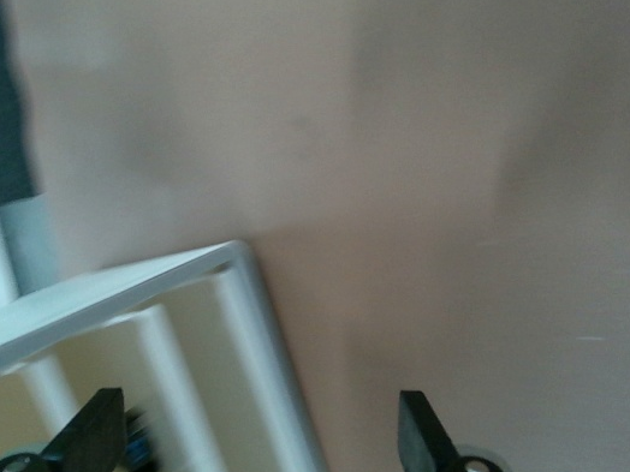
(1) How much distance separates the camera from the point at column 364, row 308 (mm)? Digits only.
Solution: 294
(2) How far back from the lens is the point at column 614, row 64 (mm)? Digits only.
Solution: 176
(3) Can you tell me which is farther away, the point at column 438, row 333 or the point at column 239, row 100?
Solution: point at column 239, row 100
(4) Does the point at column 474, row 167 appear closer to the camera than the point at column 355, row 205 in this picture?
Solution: Yes
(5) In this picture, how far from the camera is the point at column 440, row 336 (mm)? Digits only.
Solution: 262
